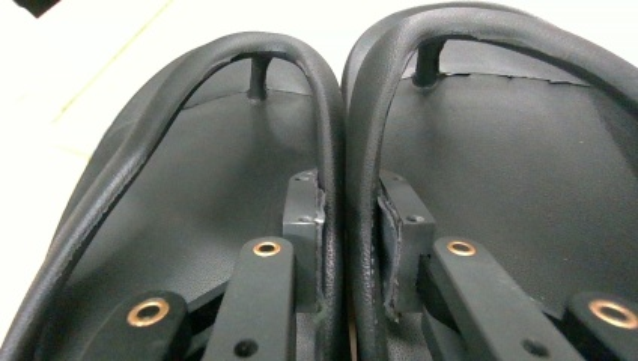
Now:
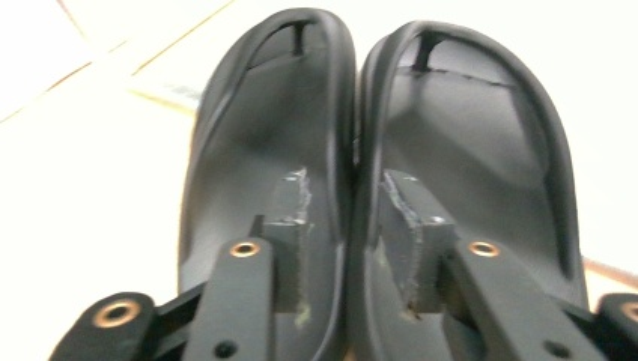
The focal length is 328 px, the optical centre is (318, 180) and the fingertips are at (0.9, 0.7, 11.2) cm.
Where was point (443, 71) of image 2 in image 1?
[464, 74]
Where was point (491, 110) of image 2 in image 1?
[542, 115]
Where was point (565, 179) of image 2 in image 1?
out of view
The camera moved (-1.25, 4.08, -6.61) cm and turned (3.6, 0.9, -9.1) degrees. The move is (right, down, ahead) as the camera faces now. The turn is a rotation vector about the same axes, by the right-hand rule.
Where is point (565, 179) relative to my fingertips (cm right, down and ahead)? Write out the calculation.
Match in image 1: out of view, so can't triangulate
Depth ≈ 18.7 cm
Right of the camera = (x - centre x) * depth / focal length = (565 - 318) * 18.7 / 328 = 14.1 cm
Down from the camera = (y - centre y) * depth / focal length = (179 - 180) * 18.7 / 328 = -0.1 cm
Offset = (right, down, depth) - fingertips = (14.1, -0.1, 18.7) - (0.9, 0.7, 11.2) = (13.2, -0.8, 7.5) cm
Would the fingertips close on that exact spot? no
